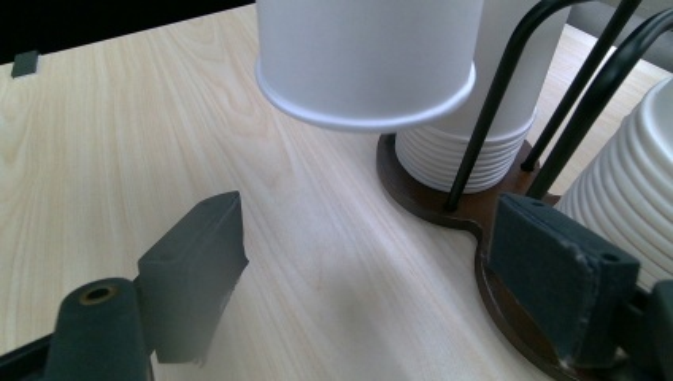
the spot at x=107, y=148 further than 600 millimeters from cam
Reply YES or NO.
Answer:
NO.
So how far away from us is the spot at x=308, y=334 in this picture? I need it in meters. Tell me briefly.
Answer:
The spot at x=308, y=334 sits 0.176 meters from the camera.
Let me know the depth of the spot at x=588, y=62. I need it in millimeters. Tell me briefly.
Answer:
The camera is separated from the spot at x=588, y=62 by 170 millimeters.
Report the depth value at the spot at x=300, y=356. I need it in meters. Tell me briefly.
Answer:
The range from the camera to the spot at x=300, y=356 is 0.169 meters.
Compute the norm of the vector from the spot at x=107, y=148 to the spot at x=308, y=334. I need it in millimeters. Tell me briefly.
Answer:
The 3D distance between the spot at x=107, y=148 and the spot at x=308, y=334 comes to 216 millimeters.
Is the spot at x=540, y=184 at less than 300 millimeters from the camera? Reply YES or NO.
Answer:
YES.
